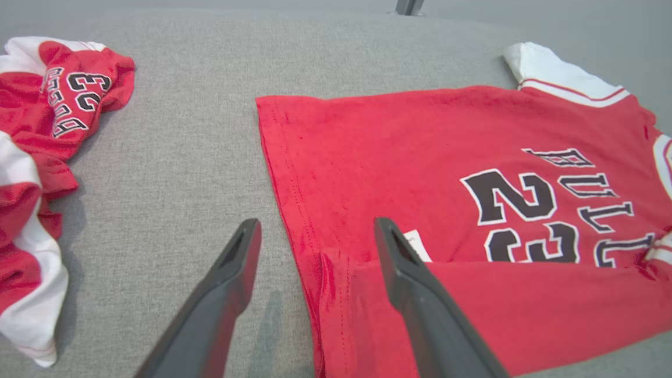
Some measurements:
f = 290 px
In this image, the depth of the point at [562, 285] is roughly 198 mm.
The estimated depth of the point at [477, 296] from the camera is 183 mm.
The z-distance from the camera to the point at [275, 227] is 196 mm.
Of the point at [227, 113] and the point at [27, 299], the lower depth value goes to the point at [27, 299].
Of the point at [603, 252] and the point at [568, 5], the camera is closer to the point at [603, 252].
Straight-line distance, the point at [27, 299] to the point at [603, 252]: 381 mm.
